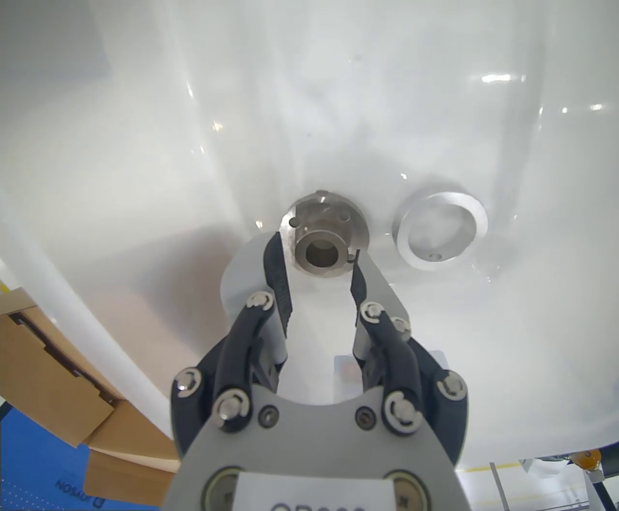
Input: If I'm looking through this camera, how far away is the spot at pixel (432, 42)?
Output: Depth: 9.6 centimeters.
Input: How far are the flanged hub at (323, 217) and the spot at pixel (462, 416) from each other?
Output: roughly 10.6 centimeters
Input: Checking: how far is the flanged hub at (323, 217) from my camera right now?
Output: It's about 13.5 centimeters away.
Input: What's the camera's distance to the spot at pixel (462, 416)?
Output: Depth: 6.2 centimeters.
